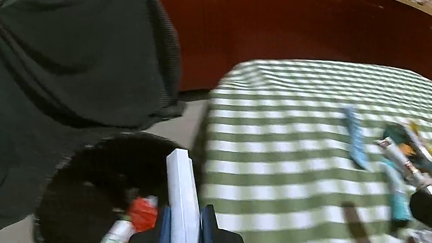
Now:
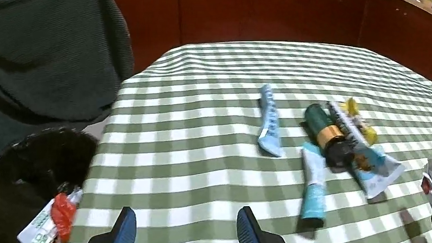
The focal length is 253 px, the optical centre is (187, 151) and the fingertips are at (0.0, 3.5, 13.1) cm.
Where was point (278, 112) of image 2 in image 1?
[362, 131]
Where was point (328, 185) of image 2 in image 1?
[405, 195]
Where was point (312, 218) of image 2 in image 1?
[403, 221]
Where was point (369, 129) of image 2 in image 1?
[431, 148]
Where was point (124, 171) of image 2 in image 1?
[242, 178]
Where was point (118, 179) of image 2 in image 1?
[238, 186]
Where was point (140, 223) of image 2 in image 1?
[268, 226]
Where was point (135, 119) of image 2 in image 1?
[236, 129]
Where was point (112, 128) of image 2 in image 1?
[217, 136]
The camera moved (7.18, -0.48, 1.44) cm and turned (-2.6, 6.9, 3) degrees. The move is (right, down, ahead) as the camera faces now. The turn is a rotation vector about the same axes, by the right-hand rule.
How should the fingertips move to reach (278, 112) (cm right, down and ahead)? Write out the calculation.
Match in image 1: (362, 131)
Lens distortion: too large to triangulate
Depth by eye ≈ 25.3 cm
Right of the camera ≈ 9.6 cm
Down from the camera ≈ -4.1 cm
Offset = (right, down, depth) − fingertips = (9.6, -4.1, 25.3) − (0.0, 3.5, 13.1) = (9.6, -7.6, 12.2) cm
Between the fingers? no
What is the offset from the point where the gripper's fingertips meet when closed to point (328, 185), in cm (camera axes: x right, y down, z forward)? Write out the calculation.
Match in image 1: (405, 195)
Lens distortion: too large to triangulate
Depth by eye ≈ 18.3 cm
Right of the camera ≈ 11.6 cm
Down from the camera ≈ 2.8 cm
Offset = (right, down, depth) − fingertips = (11.6, 2.8, 18.3) − (0.0, 3.5, 13.1) = (11.6, -0.7, 5.2) cm
Between the fingers? no
